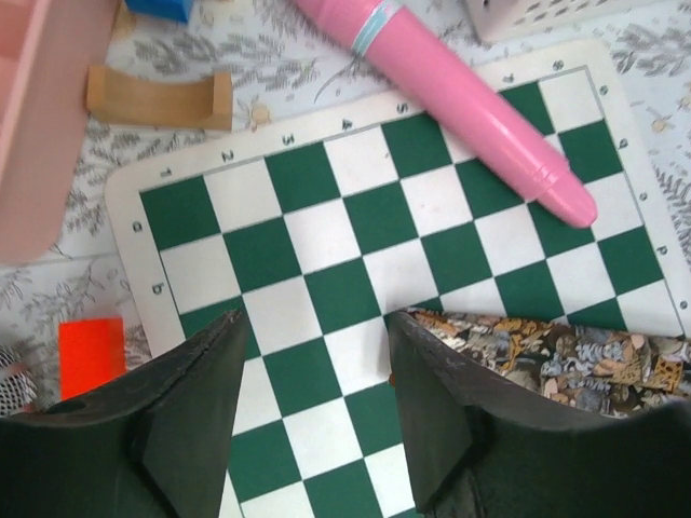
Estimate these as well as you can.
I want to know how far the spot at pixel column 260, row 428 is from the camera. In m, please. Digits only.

0.258

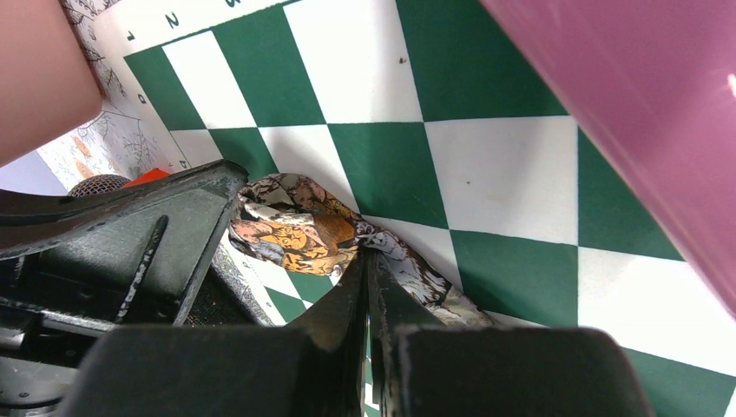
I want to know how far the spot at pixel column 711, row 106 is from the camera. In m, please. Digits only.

0.066

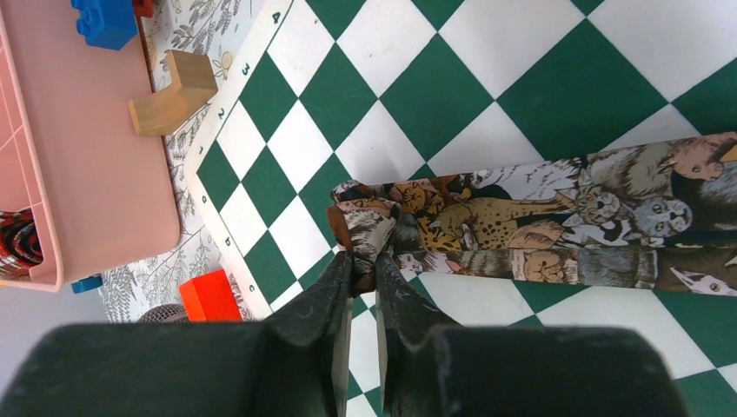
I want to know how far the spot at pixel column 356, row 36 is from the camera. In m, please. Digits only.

0.172

